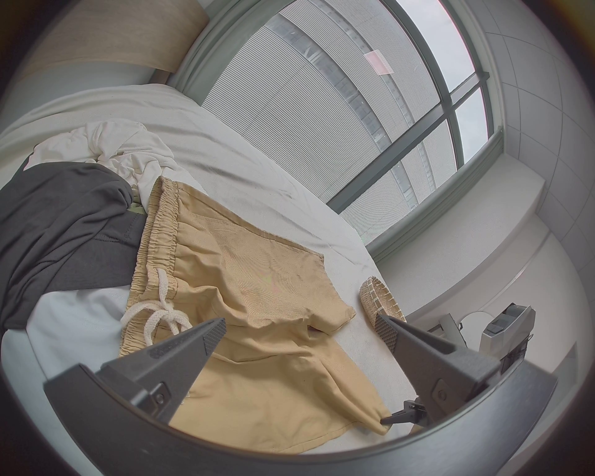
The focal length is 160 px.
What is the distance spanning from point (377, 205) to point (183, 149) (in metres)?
1.625

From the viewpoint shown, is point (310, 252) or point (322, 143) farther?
point (322, 143)

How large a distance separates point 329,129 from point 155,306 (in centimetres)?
135.2

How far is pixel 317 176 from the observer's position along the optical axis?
4.333 ft

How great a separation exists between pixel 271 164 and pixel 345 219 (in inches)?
37.06

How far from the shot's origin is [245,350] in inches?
6.15

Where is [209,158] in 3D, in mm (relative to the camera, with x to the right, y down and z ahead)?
(-259, -234, 412)

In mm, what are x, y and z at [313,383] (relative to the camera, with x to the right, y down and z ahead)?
(27, 222, 190)

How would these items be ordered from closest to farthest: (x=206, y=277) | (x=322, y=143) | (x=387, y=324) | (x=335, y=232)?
(x=387, y=324)
(x=206, y=277)
(x=335, y=232)
(x=322, y=143)

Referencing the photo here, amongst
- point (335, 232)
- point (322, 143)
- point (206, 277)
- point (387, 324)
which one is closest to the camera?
point (387, 324)

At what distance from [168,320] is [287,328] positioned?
0.491ft

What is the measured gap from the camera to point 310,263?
460mm

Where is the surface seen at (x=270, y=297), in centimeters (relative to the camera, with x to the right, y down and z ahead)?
(-3.6, 8.4, 21.6)

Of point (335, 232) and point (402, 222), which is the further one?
point (402, 222)

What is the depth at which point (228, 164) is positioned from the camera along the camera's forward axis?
0.478 meters

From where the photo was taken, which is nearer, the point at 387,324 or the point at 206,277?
the point at 387,324

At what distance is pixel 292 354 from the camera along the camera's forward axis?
0.196m

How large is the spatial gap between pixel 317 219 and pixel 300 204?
0.115 metres

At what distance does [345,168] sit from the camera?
1.311 m

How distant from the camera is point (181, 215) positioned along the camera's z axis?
0.178 metres

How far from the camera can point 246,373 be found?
160 mm

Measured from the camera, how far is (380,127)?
1.088 meters

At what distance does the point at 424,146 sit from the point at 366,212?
88.2 centimetres
